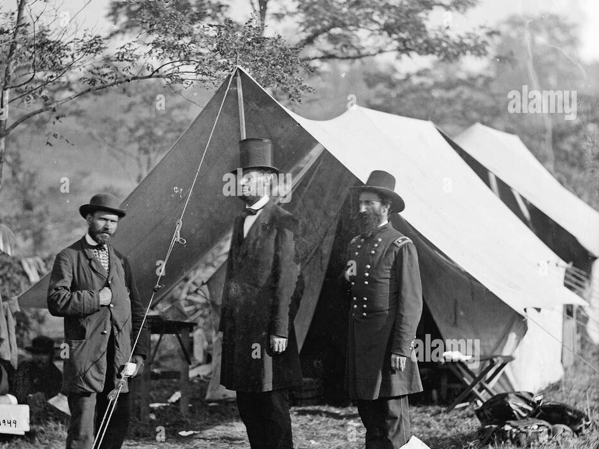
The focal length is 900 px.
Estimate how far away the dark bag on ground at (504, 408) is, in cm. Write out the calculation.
Opposite edges: (474, 414), (542, 399)
Real size ≈ 42.3 cm
Size in the image = √((542 - 474)² + (414 - 399)²) = 70 px
Distance = focal length · real size / size in the image = 900 · 42.3 / 70 = 543.9 cm
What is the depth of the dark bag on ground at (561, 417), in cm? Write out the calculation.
Opposite edges: (538, 406), (590, 426)
Real size ≈ 33.2 cm
Size in the image = √((590 - 538)² + (426 - 406)²) = 56 px
Distance = focal length · real size / size in the image = 900 · 33.2 / 56 = 533.6 cm
